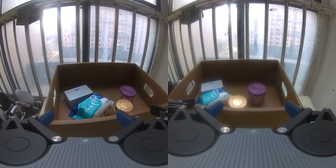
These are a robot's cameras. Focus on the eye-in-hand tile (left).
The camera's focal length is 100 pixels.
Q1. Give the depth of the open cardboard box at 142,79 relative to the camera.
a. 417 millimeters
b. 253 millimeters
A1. a. 417 millimeters

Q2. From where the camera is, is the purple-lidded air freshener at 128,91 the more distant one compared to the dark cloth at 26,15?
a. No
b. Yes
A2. a. No

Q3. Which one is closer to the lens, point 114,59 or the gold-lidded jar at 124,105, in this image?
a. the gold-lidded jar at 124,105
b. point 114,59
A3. a. the gold-lidded jar at 124,105

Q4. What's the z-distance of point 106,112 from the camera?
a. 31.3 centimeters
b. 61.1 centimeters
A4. a. 31.3 centimeters

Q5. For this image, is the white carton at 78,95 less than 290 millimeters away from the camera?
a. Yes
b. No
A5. b. No

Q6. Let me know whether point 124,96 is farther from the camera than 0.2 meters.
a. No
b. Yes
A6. b. Yes

